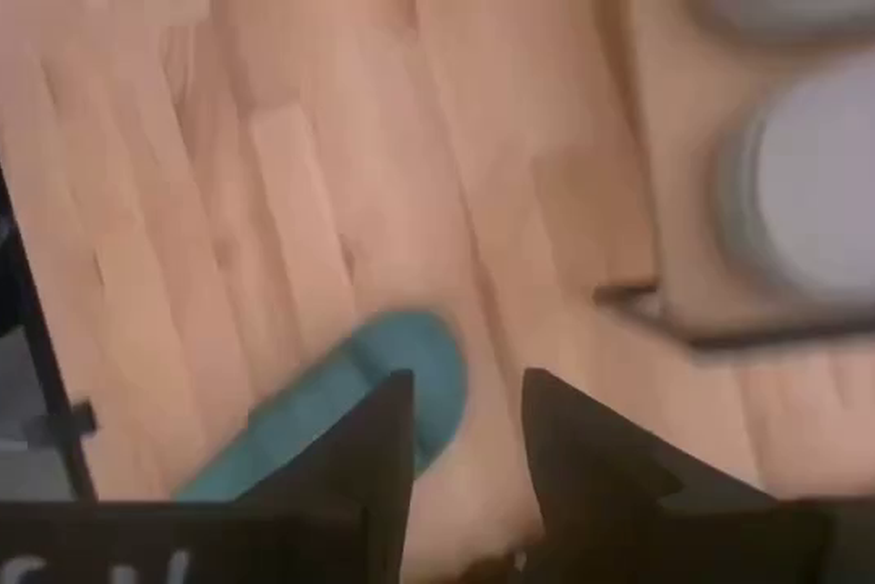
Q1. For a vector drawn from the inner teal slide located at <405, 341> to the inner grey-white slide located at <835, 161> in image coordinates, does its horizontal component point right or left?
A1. right

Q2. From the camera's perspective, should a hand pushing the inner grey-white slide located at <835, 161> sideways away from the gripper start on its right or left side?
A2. left

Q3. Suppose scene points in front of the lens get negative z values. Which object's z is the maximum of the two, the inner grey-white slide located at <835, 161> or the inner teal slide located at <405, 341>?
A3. the inner grey-white slide

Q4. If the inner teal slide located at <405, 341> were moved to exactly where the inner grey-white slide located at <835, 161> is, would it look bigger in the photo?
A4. yes

